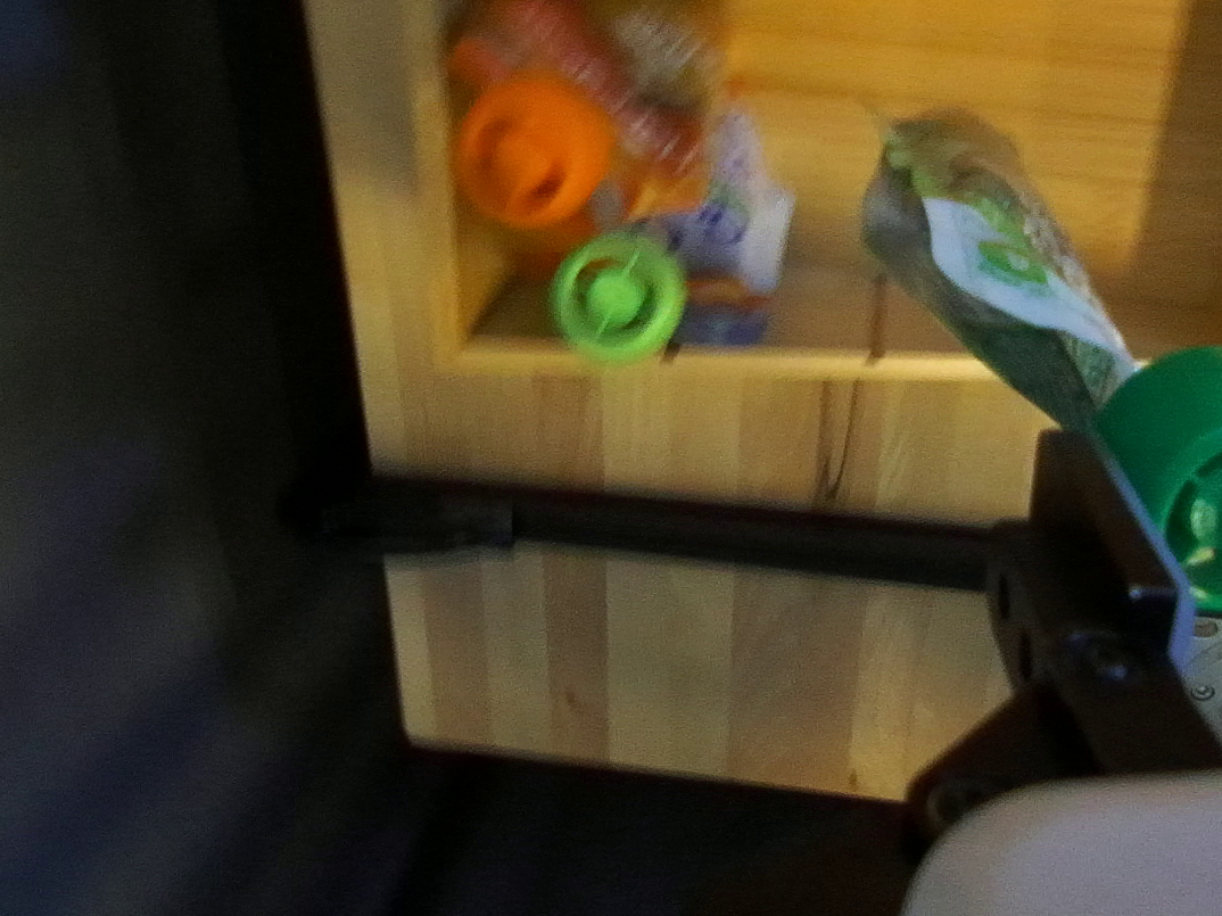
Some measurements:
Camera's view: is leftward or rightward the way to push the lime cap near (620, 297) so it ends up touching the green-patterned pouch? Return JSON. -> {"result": "rightward"}
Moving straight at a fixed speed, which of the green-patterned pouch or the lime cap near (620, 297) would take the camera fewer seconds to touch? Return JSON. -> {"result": "the green-patterned pouch"}
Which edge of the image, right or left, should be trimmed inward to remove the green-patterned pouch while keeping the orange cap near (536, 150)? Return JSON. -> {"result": "right"}
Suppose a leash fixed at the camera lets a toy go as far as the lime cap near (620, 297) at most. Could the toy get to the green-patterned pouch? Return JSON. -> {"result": "yes"}
